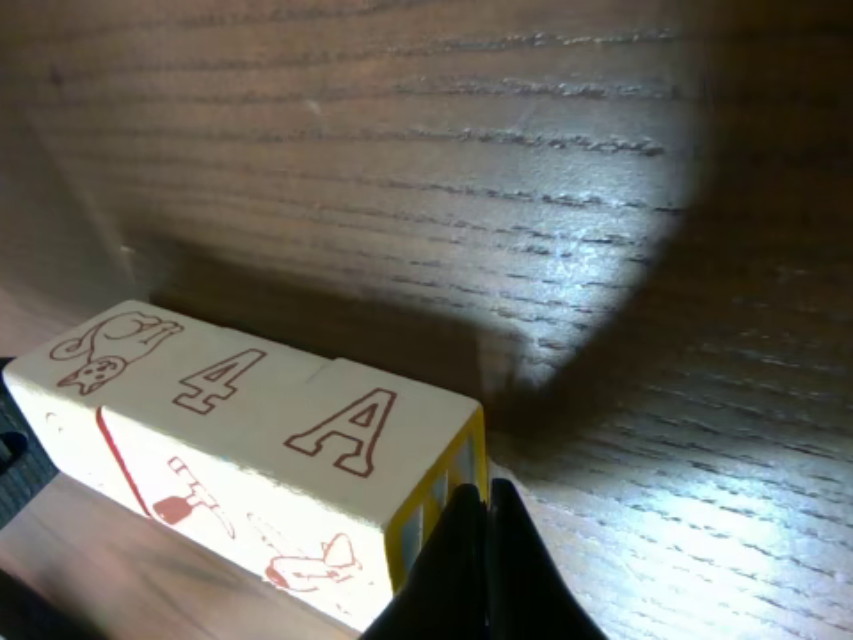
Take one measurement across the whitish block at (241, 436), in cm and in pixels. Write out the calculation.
Physical size ≈ 3.9 cm
Edge pixels: (188, 538), (288, 348)
Apparent size = √((288 − 188)² + (538 − 348)²) = 215 px
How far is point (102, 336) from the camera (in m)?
0.117
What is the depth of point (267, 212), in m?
0.098
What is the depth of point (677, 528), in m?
0.088
